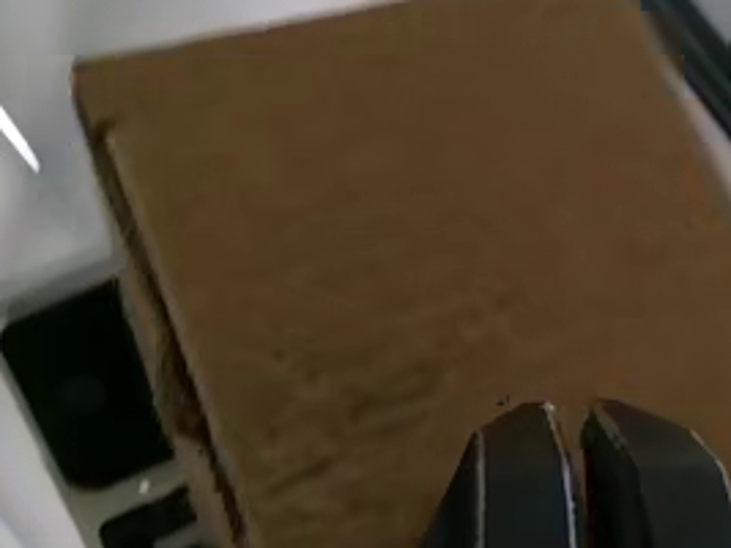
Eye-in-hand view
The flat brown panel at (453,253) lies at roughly 116 millimeters from the camera.
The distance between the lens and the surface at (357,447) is 107 millimeters.
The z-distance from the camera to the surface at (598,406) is 91 millimeters.
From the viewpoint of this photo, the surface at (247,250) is 115 millimeters away.
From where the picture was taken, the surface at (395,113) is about 123 millimeters away.
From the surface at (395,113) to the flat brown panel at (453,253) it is 18 millimeters.
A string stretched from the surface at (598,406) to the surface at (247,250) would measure 42 millimeters.
